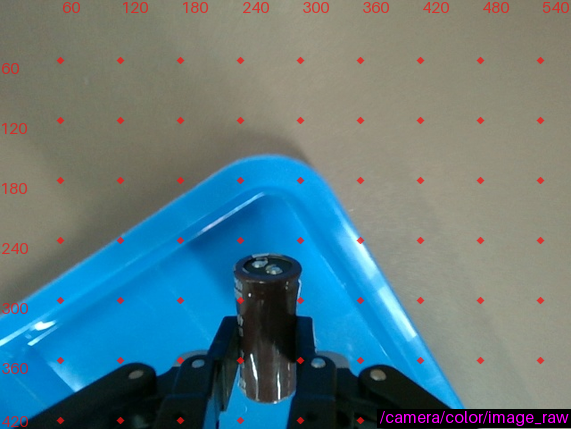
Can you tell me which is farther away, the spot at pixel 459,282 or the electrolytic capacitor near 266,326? The more distant is the spot at pixel 459,282.
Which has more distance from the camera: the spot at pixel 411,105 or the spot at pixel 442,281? The spot at pixel 442,281, by depth.
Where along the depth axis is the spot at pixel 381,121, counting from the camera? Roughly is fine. It's 19 cm away.
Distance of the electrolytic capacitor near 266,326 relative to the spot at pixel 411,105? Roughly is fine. Roughly 13 cm.
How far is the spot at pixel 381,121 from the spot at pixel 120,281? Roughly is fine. My estimate is 18 cm.
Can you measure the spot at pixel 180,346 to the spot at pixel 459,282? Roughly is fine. That's roughly 18 cm.
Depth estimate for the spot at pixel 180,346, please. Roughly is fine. The spot at pixel 180,346 sits about 22 cm away.
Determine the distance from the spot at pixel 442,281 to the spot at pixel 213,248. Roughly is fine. Close to 14 cm.
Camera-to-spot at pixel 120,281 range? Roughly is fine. I'd estimate 20 cm.
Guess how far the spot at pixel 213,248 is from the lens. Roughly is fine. Somewhere near 20 cm.
